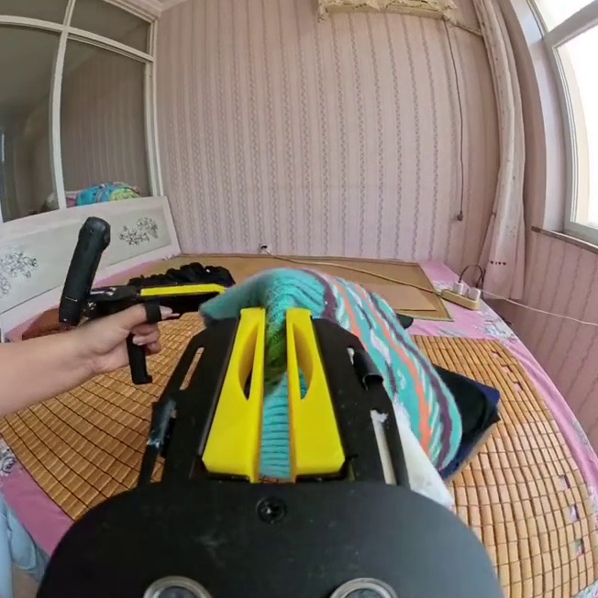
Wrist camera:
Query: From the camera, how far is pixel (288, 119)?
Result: 1.72 m
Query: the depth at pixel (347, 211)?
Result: 1.94 m
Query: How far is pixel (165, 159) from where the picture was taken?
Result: 1.98 m
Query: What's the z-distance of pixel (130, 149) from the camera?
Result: 1.88 m
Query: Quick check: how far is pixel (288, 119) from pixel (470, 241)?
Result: 1.69 m
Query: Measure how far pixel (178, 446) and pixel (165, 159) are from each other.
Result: 2.63 m
